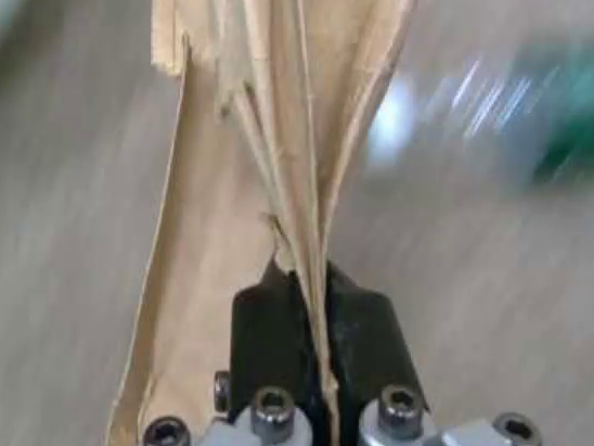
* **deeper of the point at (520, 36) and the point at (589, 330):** the point at (520, 36)
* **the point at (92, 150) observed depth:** 33 cm
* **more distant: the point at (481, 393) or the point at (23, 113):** the point at (23, 113)
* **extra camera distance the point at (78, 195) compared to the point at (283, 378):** 21 cm
